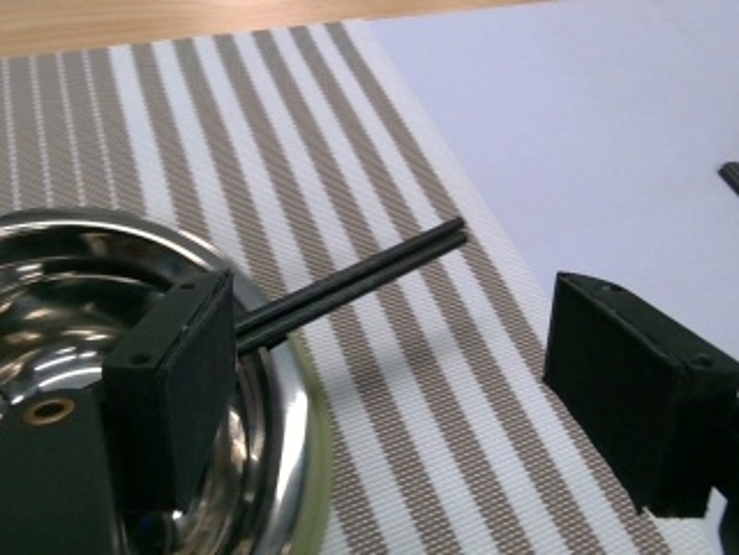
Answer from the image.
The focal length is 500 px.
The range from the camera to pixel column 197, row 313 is 3 inches.
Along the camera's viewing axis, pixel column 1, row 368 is 6 inches out.
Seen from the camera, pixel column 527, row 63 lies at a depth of 12 inches.
